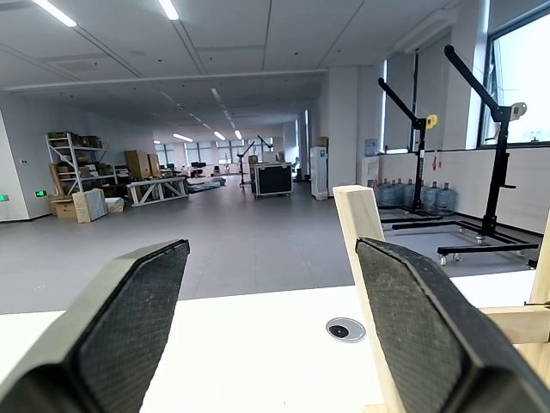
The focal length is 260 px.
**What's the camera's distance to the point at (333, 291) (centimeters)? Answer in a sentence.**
The point at (333, 291) has a depth from the camera of 50.6 cm.

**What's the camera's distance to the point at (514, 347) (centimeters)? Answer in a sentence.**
The point at (514, 347) has a depth from the camera of 4.7 cm.

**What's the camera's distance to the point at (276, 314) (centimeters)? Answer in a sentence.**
The point at (276, 314) has a depth from the camera of 45.1 cm.

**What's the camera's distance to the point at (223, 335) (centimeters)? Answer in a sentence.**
The point at (223, 335) has a depth from the camera of 41.0 cm.

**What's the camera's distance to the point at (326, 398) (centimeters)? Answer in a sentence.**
The point at (326, 398) has a depth from the camera of 29.3 cm.

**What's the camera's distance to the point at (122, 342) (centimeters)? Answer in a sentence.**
The point at (122, 342) has a depth from the camera of 6.0 cm.

